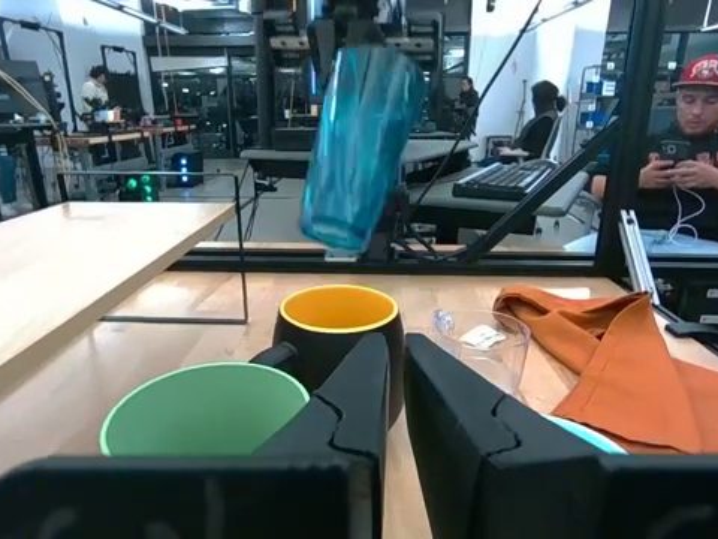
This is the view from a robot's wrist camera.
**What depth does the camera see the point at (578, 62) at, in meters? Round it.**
4.1

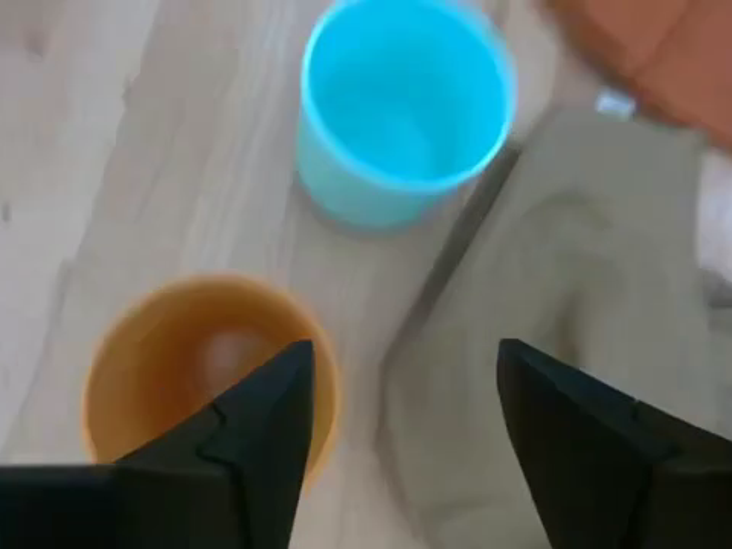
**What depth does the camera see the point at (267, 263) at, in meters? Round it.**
0.3

